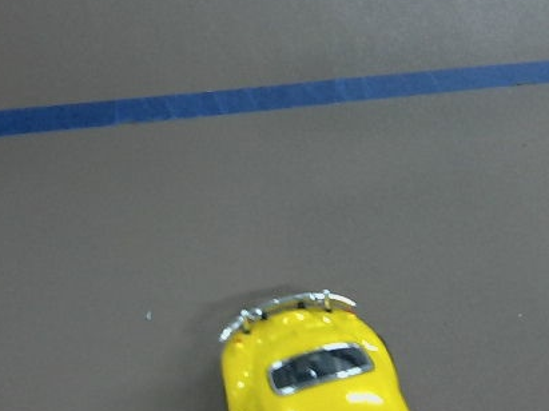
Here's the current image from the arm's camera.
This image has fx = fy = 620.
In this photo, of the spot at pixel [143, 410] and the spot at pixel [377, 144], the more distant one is the spot at pixel [377, 144].
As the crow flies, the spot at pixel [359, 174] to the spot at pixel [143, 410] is 10.3 centimeters.
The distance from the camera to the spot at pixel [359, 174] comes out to 21.4 centimeters.
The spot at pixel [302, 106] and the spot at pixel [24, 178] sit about 9.7 centimeters from each other.
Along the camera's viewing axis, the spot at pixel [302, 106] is 22.1 centimeters out.
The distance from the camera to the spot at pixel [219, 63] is 22.4 centimeters.
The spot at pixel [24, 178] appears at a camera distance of 19.8 centimeters.
